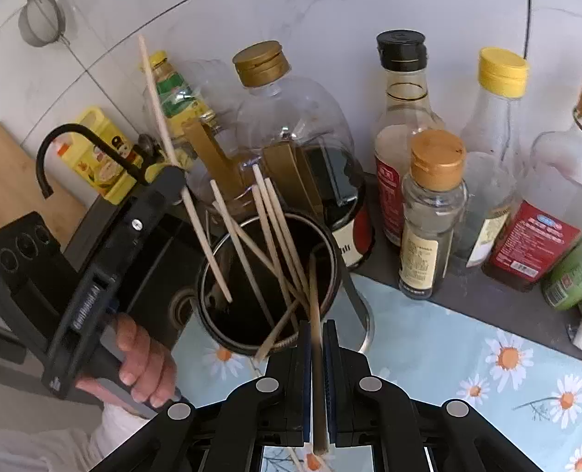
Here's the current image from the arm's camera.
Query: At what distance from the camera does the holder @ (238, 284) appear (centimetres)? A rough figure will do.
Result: ~23 cm
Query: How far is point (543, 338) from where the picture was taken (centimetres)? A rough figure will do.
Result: ~21 cm
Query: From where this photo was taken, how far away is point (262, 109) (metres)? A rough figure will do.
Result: ~0.19 m
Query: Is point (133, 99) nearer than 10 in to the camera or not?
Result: No
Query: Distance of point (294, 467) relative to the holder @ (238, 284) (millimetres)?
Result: ~218 mm
